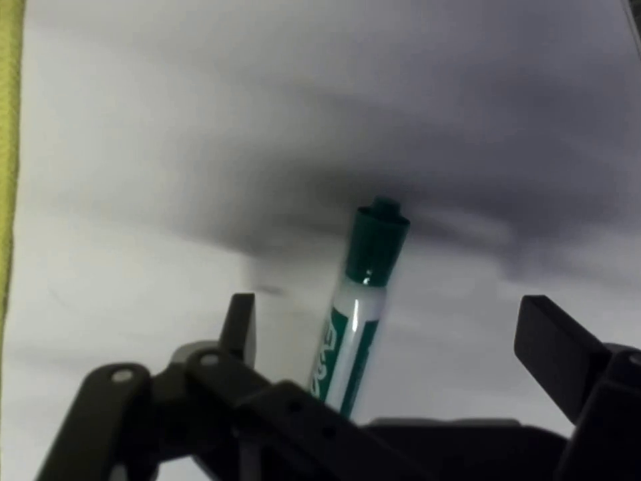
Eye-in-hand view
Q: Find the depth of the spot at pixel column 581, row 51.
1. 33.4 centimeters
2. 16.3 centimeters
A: 2
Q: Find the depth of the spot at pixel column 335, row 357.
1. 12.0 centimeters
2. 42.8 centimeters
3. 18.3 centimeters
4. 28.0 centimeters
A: 3
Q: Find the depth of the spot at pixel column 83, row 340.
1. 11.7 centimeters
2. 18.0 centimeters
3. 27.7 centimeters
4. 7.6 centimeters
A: 2
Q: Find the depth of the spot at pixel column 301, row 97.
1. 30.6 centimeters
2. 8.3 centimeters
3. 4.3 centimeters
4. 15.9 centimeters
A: 4
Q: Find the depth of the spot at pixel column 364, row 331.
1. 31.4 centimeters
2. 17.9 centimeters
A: 2
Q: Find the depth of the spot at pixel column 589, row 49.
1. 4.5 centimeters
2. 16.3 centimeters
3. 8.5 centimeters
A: 2
